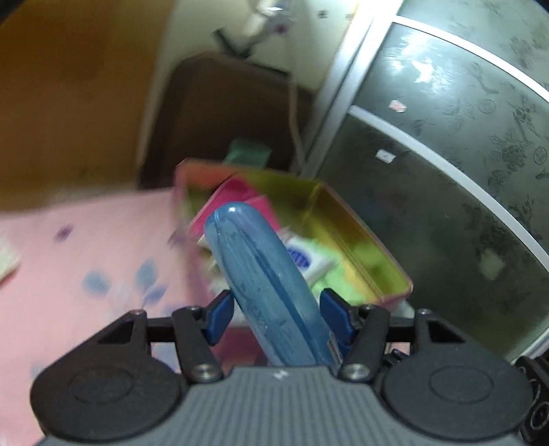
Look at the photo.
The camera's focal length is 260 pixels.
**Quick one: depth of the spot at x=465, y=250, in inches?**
16

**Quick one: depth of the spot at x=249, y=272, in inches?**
5

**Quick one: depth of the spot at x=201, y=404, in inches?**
2

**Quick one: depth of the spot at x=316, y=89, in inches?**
21

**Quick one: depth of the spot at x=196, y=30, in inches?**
11

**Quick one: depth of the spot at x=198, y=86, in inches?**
14

